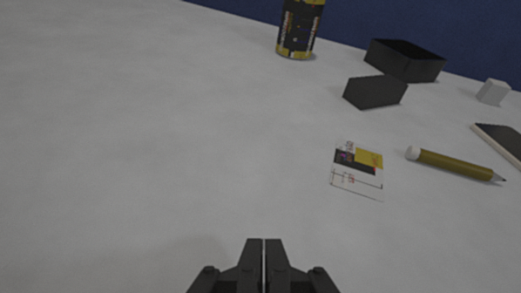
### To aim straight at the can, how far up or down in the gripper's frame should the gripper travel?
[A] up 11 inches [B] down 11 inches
A

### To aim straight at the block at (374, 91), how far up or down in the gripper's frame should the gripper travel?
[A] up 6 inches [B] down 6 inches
A

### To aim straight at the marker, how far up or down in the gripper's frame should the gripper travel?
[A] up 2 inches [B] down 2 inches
A

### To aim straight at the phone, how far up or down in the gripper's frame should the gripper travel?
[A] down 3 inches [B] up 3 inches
B

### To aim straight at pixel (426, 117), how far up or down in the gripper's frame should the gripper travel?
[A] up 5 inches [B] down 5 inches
A

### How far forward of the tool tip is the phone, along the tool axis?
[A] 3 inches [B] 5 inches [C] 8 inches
C

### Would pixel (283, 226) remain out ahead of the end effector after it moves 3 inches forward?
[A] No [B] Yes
A

